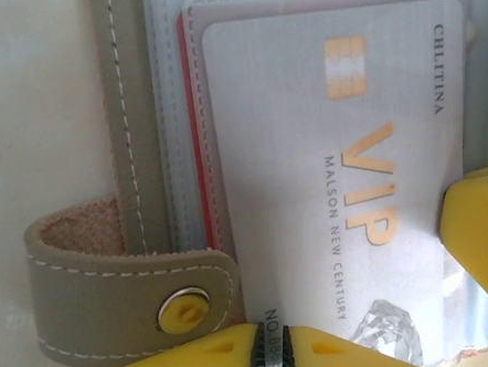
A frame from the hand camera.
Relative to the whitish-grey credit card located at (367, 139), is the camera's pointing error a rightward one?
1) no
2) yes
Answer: 1
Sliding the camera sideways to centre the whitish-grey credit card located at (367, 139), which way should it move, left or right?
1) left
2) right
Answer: 2
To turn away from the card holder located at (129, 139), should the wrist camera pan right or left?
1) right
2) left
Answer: 1
